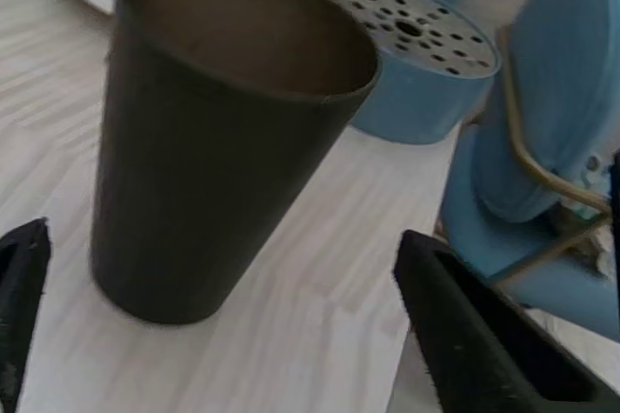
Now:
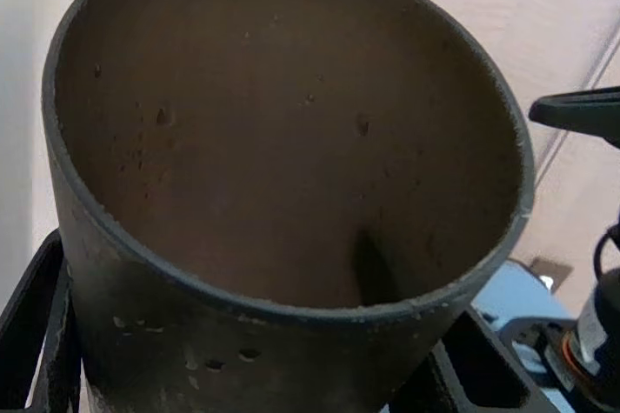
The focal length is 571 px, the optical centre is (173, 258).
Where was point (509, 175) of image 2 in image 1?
on the gripper
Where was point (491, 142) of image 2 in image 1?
on the gripper
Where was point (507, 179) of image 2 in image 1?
on the gripper
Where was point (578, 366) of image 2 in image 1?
out of view
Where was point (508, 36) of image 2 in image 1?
out of view
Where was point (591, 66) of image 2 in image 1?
out of view
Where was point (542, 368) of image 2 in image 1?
out of view
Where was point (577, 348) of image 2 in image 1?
out of view
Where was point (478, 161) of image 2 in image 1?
on the gripper
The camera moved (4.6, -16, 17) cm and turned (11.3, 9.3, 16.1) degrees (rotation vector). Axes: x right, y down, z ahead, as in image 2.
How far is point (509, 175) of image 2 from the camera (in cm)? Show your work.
In image 1: it moves with the camera, so can't triangulate
Depth by eye ≈ 8.2 cm
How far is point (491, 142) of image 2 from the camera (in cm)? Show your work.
In image 1: it moves with the camera, so can't triangulate
Depth by eye ≈ 8.6 cm
